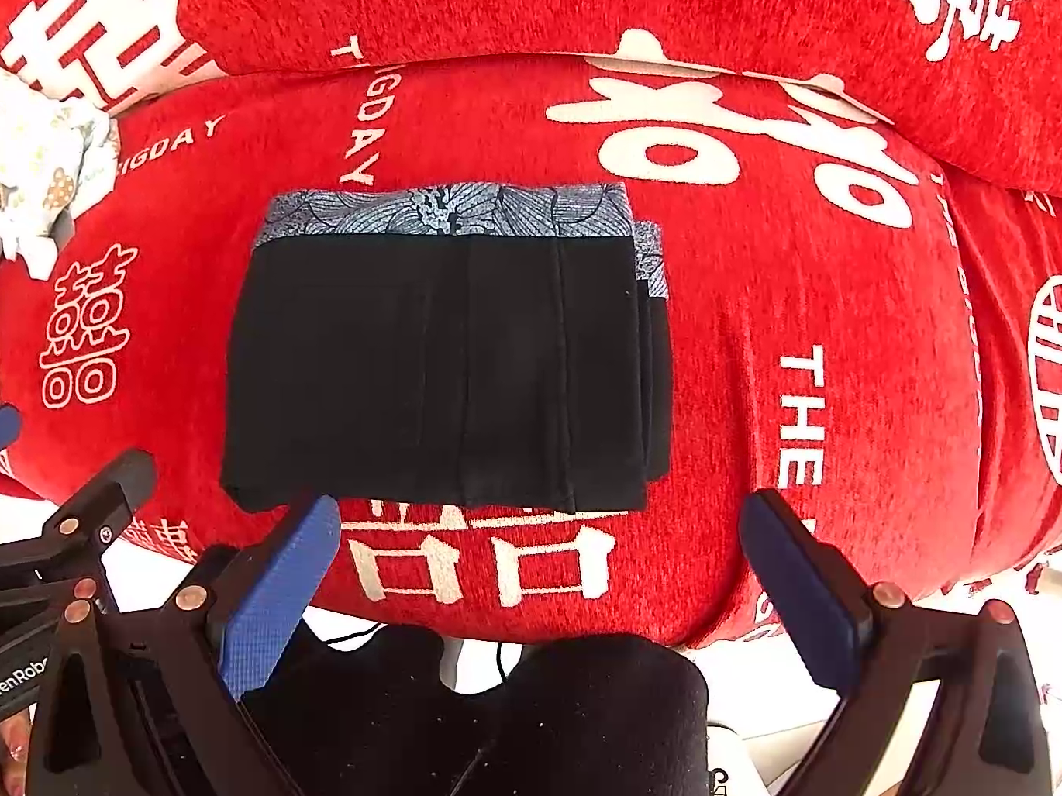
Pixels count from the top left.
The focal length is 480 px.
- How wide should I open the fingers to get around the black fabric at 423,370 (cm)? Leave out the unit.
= 16
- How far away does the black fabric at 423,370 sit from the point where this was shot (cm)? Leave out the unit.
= 27
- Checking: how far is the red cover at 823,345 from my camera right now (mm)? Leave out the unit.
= 325
